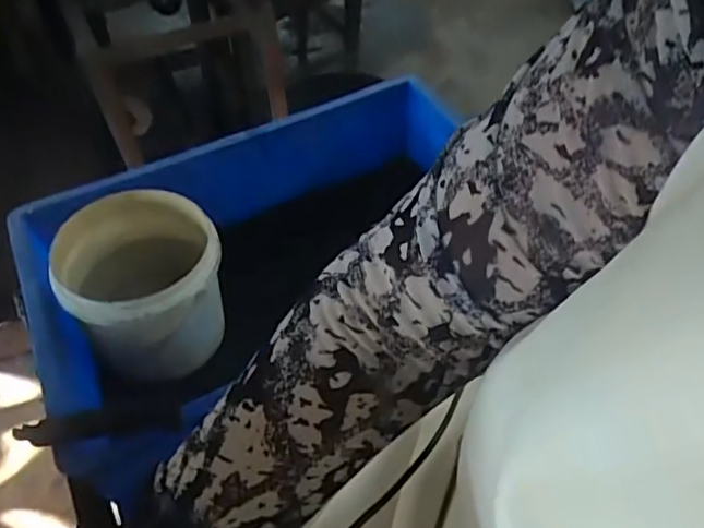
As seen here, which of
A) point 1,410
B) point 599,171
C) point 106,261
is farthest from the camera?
point 1,410

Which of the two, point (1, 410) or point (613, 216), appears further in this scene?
point (1, 410)

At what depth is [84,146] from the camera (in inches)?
52.73

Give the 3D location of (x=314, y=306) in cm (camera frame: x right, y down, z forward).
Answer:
(-1.7, 1.9, 28.8)

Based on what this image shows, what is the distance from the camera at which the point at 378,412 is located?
0.295 meters

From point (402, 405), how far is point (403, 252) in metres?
0.081

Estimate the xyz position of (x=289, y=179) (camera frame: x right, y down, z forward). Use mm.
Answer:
(-84, -114, 852)

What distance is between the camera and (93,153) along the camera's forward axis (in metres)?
1.375

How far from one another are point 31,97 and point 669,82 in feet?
4.301

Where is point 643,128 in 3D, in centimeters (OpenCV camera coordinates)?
(8.9, -4.2, 19.4)

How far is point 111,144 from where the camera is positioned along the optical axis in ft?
4.454

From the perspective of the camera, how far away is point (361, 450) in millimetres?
303

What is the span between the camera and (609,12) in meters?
0.203

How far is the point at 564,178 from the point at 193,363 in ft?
1.835

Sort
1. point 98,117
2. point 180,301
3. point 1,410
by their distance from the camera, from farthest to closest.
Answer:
point 1,410 → point 98,117 → point 180,301

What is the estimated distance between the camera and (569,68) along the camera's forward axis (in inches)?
8.51

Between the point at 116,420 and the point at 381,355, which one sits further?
the point at 116,420

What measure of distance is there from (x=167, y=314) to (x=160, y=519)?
31.9 cm

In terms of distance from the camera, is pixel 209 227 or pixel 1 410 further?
pixel 1 410

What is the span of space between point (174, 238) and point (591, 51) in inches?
22.86

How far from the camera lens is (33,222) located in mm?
707

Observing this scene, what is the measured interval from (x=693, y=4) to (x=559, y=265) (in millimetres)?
93

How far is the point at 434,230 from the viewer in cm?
24.8
